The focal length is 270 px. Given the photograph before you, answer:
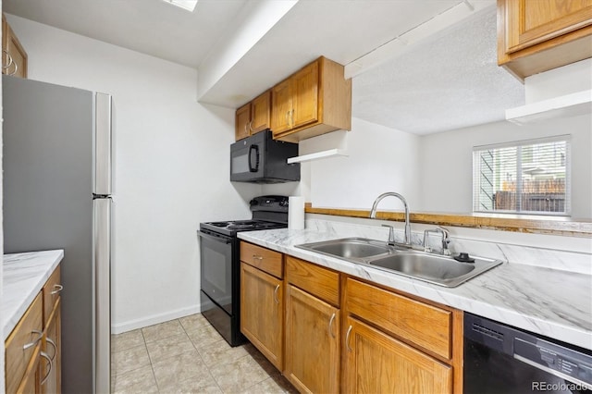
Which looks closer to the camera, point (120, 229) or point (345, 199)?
point (120, 229)

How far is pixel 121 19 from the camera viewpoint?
1.99 metres

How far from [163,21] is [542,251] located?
269 centimetres

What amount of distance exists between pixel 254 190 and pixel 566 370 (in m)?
2.71

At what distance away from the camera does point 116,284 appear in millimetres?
2324

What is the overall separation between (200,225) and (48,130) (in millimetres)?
1489

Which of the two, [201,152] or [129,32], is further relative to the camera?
[201,152]

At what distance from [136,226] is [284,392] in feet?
5.88

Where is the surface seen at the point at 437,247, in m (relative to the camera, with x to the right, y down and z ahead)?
(0.80, 0.28, 1.54)

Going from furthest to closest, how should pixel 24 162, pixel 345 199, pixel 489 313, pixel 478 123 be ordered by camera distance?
1. pixel 478 123
2. pixel 345 199
3. pixel 24 162
4. pixel 489 313

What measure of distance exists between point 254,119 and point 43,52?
64.5 inches

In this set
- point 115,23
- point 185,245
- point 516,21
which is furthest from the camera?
point 185,245

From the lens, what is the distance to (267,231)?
220 cm

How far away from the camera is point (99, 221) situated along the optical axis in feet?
4.68

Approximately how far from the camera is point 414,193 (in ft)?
17.2

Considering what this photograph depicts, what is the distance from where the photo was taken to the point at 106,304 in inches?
56.2

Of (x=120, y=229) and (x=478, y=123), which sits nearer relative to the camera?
(x=120, y=229)

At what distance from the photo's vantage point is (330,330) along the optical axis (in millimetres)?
1317

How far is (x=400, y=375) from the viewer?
41.4 inches

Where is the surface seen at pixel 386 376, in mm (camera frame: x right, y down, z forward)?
(362, 723, 1097)

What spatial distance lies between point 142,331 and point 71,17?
8.19 ft

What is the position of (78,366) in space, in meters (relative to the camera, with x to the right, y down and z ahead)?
(-1.11, 0.86, 1.39)

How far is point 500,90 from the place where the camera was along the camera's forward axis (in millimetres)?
2973
